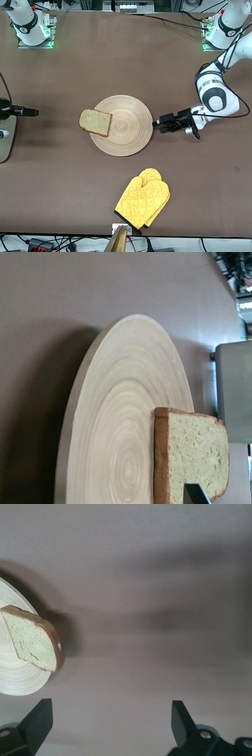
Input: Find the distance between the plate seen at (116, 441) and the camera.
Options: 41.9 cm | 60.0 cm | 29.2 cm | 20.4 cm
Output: 29.2 cm
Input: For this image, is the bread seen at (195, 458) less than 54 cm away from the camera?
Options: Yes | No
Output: Yes
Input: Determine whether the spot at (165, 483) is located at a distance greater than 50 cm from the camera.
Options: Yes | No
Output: No
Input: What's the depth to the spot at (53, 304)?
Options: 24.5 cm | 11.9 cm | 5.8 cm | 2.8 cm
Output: 24.5 cm
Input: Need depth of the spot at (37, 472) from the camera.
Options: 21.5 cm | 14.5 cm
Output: 21.5 cm
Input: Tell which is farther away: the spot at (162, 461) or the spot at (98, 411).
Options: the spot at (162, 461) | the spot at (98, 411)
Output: the spot at (162, 461)
